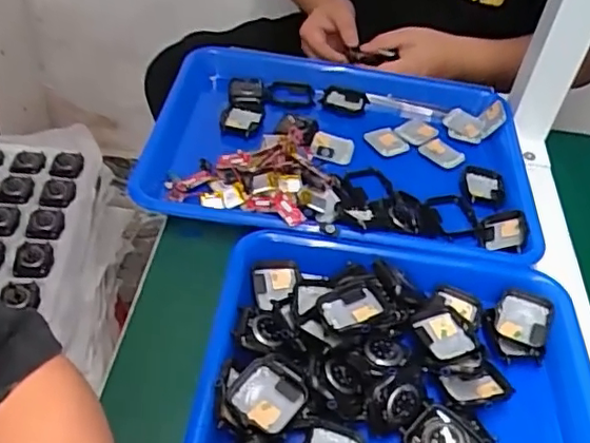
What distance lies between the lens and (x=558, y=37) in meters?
0.546

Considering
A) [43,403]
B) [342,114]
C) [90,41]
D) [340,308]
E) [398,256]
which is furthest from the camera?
[90,41]

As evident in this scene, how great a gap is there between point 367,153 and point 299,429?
28.7 centimetres

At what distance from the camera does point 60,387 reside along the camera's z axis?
1.080ft

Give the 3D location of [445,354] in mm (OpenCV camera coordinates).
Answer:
(100, 89, 411)

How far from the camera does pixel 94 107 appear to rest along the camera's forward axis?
1.381 metres

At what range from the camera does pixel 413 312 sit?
0.428 metres

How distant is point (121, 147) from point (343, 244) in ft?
3.729

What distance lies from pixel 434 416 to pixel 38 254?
463 mm

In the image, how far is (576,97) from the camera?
48.43 inches

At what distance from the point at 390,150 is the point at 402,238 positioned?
13.7 centimetres

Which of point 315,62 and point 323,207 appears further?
point 315,62

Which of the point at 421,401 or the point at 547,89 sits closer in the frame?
the point at 421,401

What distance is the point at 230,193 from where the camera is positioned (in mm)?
518

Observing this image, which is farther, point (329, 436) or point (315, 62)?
point (315, 62)

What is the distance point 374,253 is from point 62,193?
0.431 m

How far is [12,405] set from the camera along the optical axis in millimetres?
313

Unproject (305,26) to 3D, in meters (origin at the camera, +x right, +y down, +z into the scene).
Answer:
(0.013, -0.259, 0.823)

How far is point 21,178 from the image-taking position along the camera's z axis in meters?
0.735

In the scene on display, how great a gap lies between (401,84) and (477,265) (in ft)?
0.797

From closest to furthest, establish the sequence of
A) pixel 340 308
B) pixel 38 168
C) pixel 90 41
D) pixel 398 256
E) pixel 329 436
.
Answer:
pixel 329 436 < pixel 340 308 < pixel 398 256 < pixel 38 168 < pixel 90 41

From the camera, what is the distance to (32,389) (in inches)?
12.63

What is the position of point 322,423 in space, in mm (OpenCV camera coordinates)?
(17, 122, 374)
